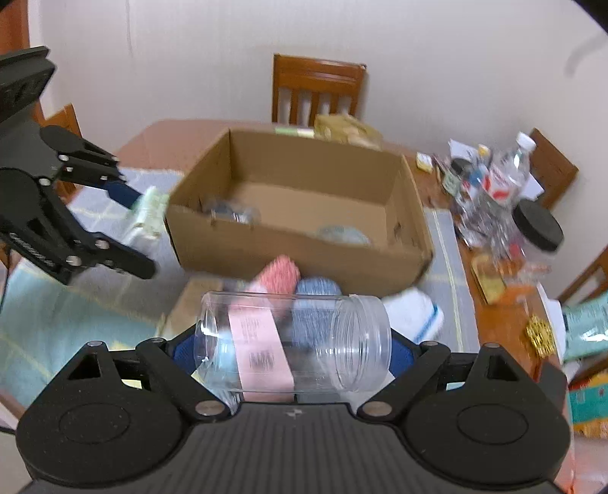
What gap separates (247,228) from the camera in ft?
0.881

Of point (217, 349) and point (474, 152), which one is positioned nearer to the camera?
point (217, 349)

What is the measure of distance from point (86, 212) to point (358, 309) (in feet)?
1.711

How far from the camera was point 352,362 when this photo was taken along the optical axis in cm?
11.2

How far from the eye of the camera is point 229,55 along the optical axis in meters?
0.972

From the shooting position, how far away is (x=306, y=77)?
98.1 centimetres

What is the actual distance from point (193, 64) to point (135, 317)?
1.231m

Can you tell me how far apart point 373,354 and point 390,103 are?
4.109 ft

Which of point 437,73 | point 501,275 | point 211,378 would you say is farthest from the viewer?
point 437,73

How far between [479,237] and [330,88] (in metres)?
0.900

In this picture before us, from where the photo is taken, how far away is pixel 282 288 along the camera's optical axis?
27.7 cm

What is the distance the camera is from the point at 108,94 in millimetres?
1101

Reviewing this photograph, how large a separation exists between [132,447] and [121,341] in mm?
301

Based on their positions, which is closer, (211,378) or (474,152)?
(211,378)

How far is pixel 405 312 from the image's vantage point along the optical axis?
0.283m

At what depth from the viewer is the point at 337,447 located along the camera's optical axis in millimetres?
45

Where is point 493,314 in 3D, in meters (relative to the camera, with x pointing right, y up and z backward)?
(0.293, -0.080, -0.341)

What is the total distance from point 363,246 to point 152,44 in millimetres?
1415

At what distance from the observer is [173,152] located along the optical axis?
565mm

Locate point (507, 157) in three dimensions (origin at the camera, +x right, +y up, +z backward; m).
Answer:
(0.328, 0.162, -0.327)

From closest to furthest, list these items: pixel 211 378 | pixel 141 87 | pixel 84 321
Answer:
1. pixel 211 378
2. pixel 84 321
3. pixel 141 87

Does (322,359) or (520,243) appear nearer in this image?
(322,359)

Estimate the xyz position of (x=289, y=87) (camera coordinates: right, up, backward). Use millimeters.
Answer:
(-29, 721, -1019)
